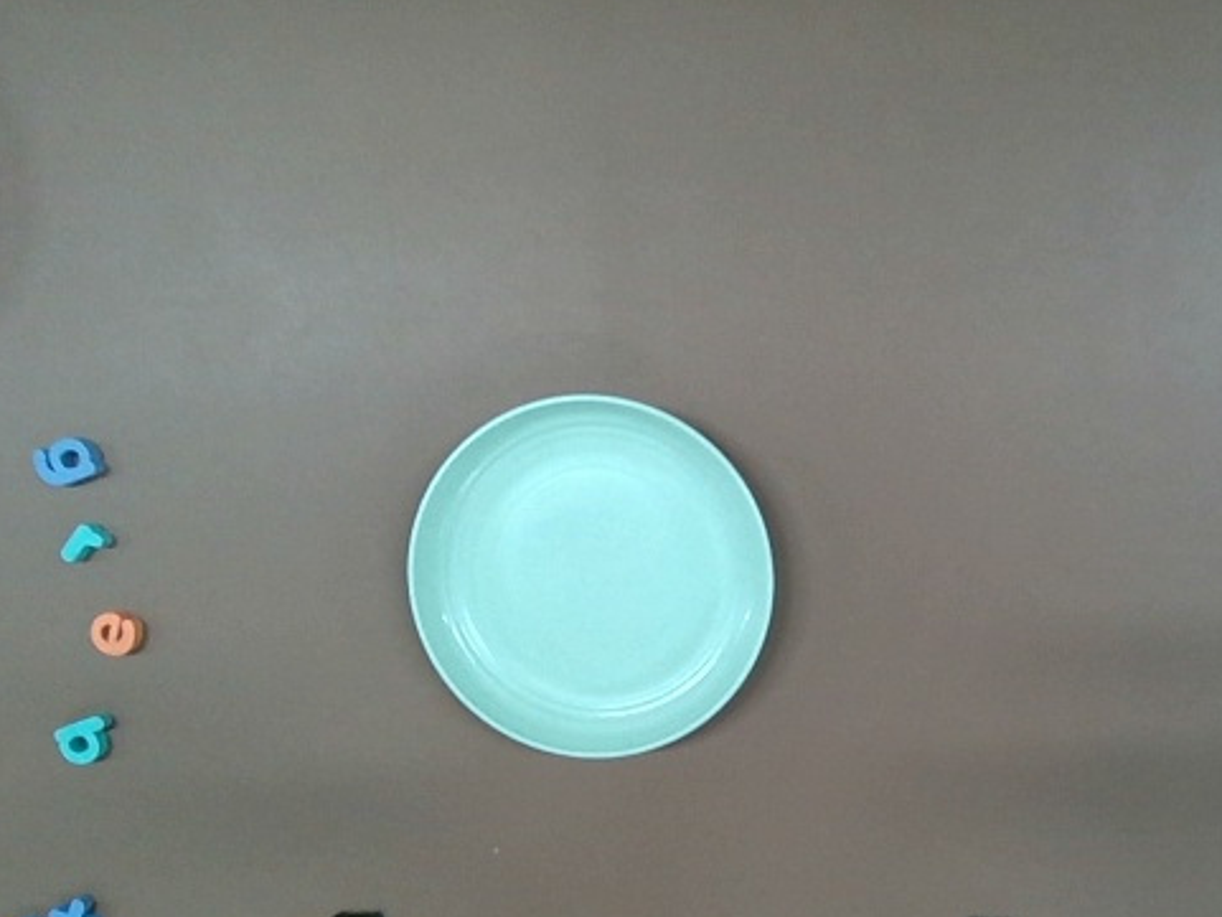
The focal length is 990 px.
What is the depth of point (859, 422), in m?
0.539
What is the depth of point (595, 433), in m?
0.536
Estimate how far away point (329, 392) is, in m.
0.546
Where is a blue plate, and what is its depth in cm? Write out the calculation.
Location: (588, 567)
Edge pixels: (410, 576), (773, 576)
Size in pixels = 773 - 410 = 363 px
Actual size ~ 19.9 cm
Depth = focal length * actual size / size in pixels = 990 * 19.9 / 363 = 54.3 cm
